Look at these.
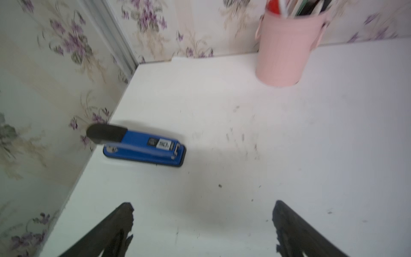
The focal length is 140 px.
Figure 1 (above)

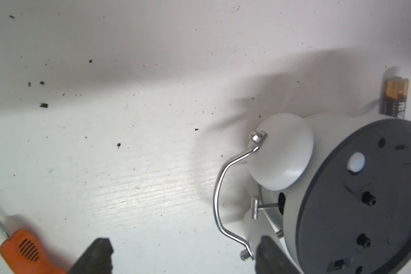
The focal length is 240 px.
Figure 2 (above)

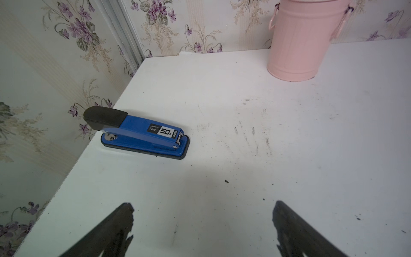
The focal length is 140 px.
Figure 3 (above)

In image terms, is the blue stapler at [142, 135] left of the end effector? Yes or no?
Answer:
yes
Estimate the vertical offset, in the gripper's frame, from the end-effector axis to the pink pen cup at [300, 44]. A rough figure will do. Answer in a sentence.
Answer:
To line the gripper up with the pink pen cup at [300, 44] in its own frame, it must move 0.09 m up.
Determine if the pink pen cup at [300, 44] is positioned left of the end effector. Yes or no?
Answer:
no
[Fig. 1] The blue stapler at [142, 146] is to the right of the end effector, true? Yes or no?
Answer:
no
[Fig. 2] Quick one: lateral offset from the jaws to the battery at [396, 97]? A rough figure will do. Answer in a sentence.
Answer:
Seen from the wrist camera, the battery at [396, 97] is offset from the fingertips by 0.17 m to the right.
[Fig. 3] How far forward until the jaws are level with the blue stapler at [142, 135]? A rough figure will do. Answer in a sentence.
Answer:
The approach-axis offset between the TCP and the blue stapler at [142, 135] is 0.11 m.
